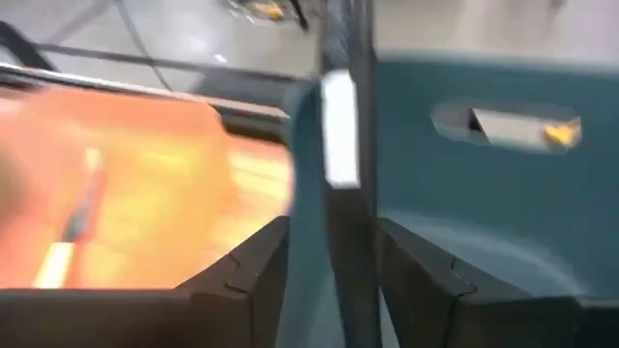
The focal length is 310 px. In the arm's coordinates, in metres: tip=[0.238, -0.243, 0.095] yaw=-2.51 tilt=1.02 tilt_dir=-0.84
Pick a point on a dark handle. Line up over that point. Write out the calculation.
Dark handle: pixel (349, 115)
Going straight down, the gripper lands at: (337, 229)
Error right in the picture: about 0.009 m
Error up in the picture: about 0.031 m
Picture right, in the arm's axes = (cos(yaw), sin(yaw)) = (cos(-2.51), sin(-2.51)) = (-0.807, -0.590)
Picture up, in the arm's axes = (-sin(yaw), cos(yaw)) = (0.590, -0.807)
Move = error right * picture right + error up * picture up = 0.009 * (-0.807, -0.590) + 0.031 * (0.590, -0.807) = (0.011, -0.030) m
Target = tip + move = (0.238, -0.243) + (0.011, -0.030) = (0.249, -0.273) m
Distance to move = sqrt(0.011^2 + (-0.030)^2) = 0.032 m
Lined up to begin with (within 0.02 m)? 0.032 >= 0.02, so no
